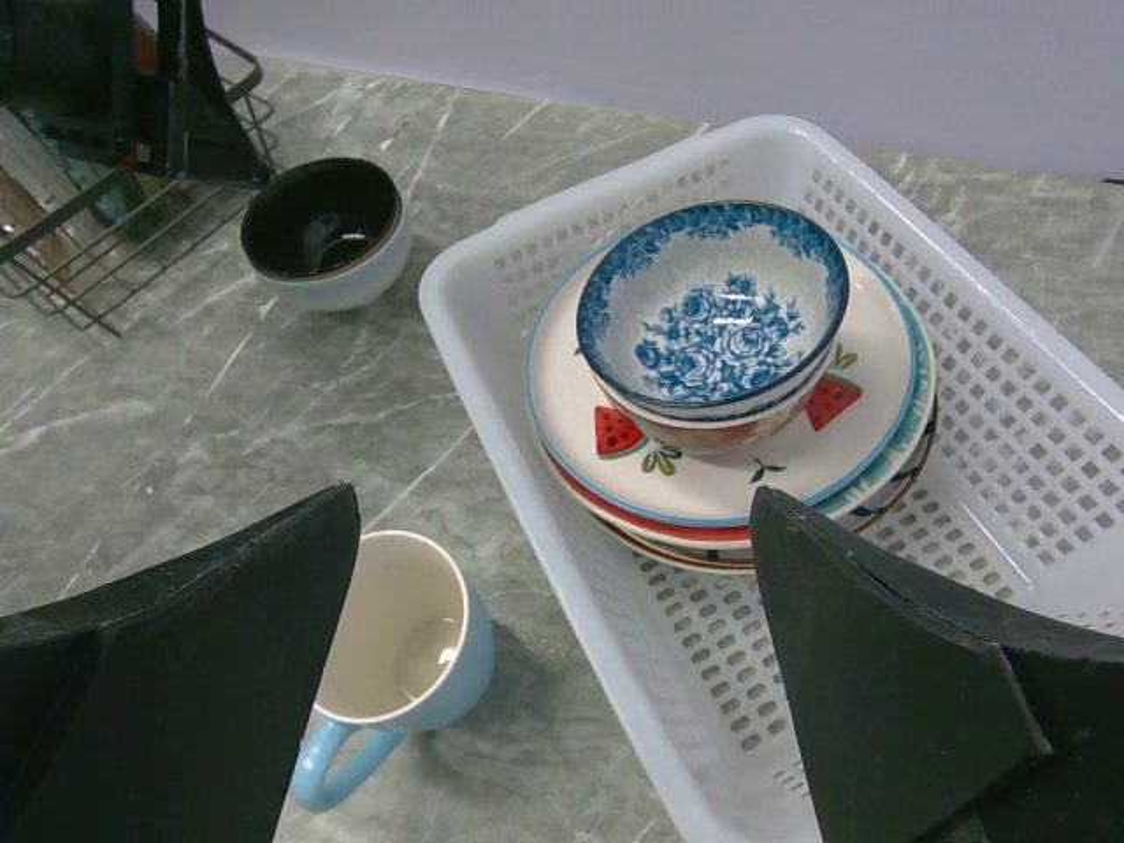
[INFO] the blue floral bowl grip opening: 0.12m
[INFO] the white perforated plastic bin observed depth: 0.36m
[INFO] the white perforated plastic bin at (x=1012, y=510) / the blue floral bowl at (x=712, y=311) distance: 0.19m
